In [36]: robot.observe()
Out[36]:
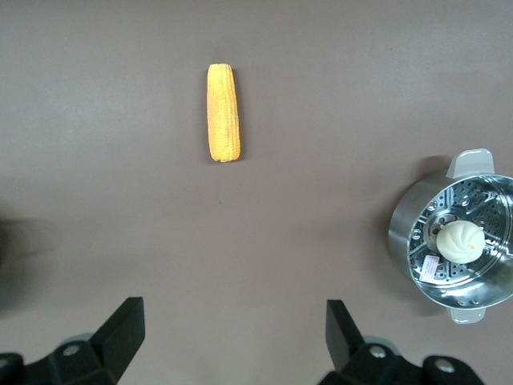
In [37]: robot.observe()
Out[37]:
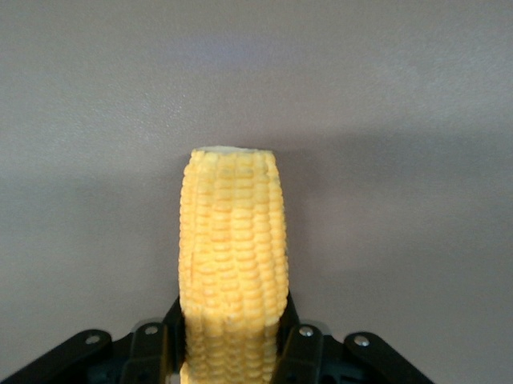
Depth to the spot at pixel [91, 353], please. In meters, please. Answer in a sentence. It's 0.101 m away.
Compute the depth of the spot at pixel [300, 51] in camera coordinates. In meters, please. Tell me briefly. Depth: 0.142 m.
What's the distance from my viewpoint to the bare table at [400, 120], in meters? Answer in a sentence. The bare table at [400, 120] sits about 0.146 m away.
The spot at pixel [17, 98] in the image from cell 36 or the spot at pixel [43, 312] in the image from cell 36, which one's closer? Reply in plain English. The spot at pixel [17, 98] in the image from cell 36, I think.
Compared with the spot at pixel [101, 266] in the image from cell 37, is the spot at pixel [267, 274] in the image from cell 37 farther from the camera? No.
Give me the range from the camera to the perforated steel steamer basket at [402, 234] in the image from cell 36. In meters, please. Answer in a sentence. I'd say 0.531 m.
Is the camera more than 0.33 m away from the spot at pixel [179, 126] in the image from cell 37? No.
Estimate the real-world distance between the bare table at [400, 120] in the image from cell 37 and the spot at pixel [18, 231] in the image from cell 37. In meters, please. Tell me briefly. Roughly 0.201 m.
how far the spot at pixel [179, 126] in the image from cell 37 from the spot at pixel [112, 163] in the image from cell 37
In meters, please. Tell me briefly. Estimated: 0.039 m.
